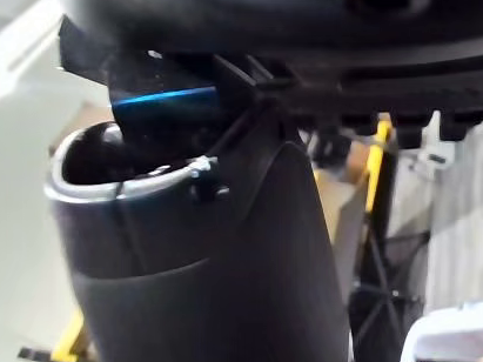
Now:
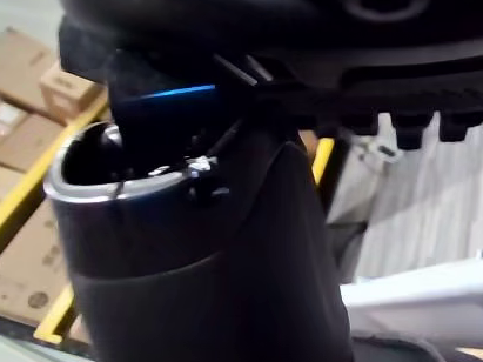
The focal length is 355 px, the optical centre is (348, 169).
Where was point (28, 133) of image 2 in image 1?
hidden
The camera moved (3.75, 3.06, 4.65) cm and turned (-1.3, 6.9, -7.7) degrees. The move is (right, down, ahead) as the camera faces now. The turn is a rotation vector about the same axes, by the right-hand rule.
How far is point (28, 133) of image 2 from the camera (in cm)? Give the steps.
Same point in image 1: hidden, so can't triangulate
Depth ≈ 121.7 cm
